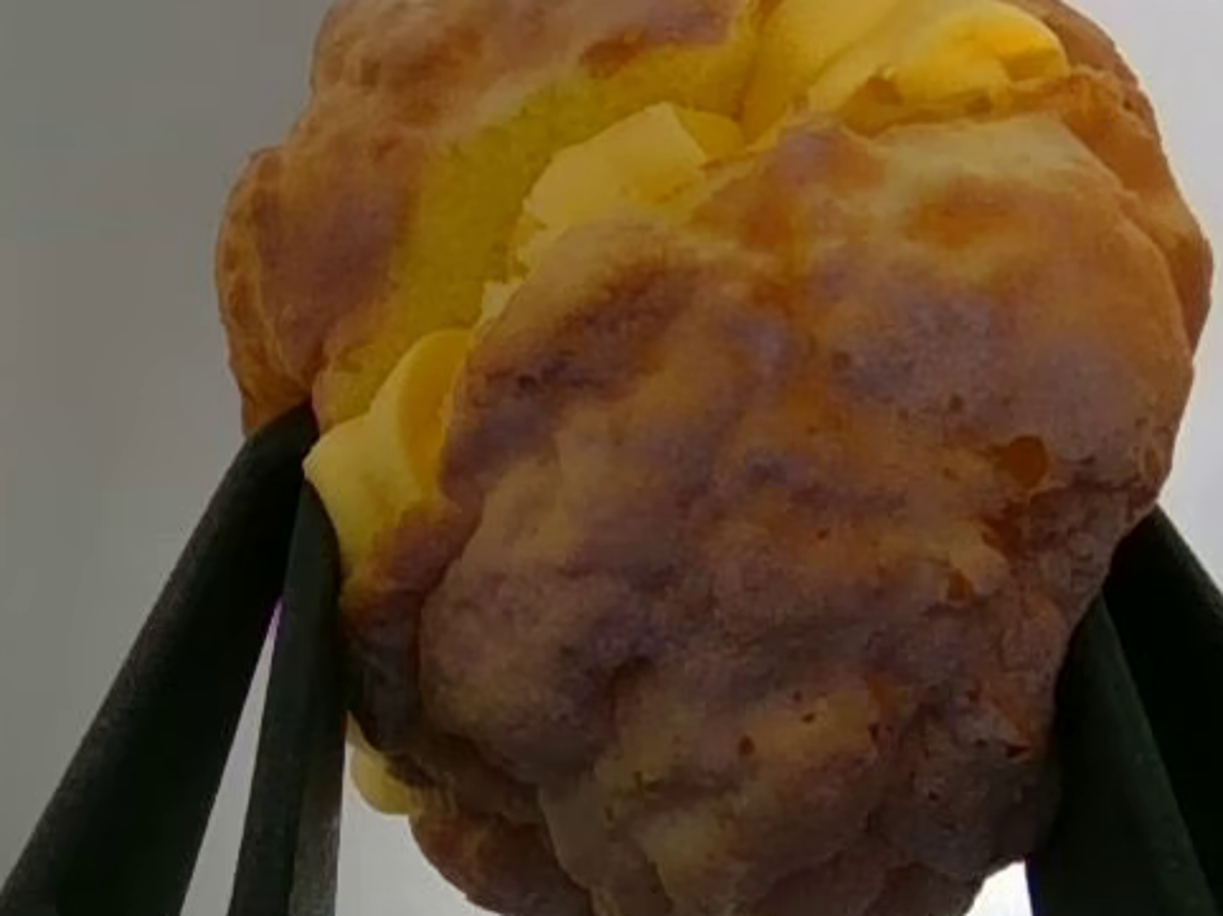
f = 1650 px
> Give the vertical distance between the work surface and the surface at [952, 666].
~10 centimeters
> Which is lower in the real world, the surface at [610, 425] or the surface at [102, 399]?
The surface at [102, 399]
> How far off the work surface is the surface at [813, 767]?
~10 centimeters
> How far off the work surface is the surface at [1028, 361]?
~10 centimeters
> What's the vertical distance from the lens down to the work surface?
~19 centimeters
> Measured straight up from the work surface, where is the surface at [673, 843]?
~10 centimeters
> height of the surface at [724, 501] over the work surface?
~10 centimeters
